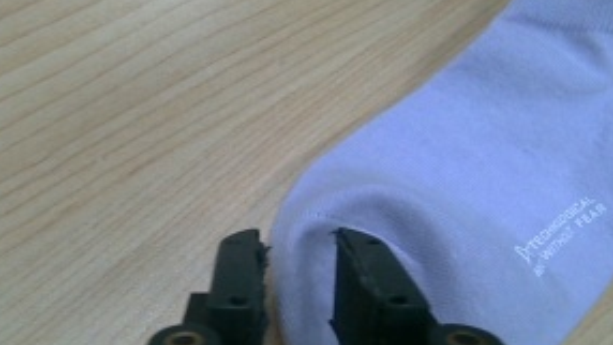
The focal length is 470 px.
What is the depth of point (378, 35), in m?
0.167
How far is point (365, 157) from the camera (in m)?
0.127
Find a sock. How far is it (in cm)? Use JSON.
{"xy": [526, 172], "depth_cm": 13.2}
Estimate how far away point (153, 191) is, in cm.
13.5
